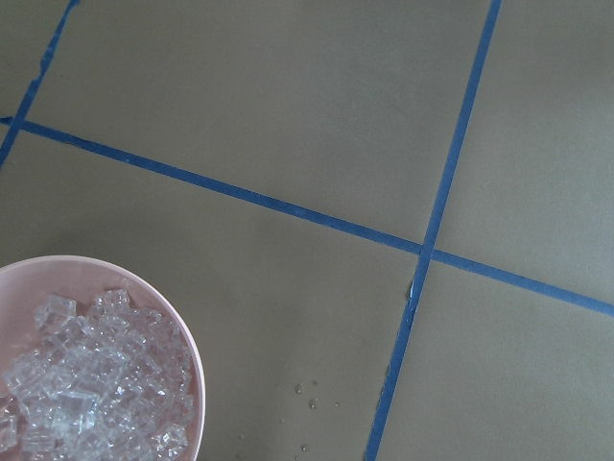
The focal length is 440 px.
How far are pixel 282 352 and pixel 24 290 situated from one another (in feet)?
0.682

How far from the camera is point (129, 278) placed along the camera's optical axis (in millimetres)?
308

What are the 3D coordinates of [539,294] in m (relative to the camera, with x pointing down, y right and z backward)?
(0.059, 0.209, -0.401)

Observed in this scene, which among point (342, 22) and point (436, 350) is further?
point (342, 22)

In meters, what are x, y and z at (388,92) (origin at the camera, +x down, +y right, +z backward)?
(-0.133, 0.078, -0.432)

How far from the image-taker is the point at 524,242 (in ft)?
1.340

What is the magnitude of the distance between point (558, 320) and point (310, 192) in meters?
0.252

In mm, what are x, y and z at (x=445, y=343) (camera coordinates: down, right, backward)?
(101, 121, -392)

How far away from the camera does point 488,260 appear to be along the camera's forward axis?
1.329 ft

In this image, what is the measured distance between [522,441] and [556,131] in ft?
0.939

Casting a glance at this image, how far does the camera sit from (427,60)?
438mm

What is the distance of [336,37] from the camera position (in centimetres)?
44.1

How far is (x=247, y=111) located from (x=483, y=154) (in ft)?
0.748

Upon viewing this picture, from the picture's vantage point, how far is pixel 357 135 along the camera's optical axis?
0.423m

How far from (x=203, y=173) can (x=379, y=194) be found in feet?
0.542

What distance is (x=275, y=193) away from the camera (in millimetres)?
413

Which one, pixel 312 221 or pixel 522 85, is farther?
pixel 522 85

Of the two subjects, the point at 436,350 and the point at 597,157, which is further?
the point at 597,157

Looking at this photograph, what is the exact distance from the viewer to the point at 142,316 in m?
0.356

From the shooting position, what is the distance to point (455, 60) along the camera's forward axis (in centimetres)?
43.9

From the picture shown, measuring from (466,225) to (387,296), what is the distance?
0.100 m
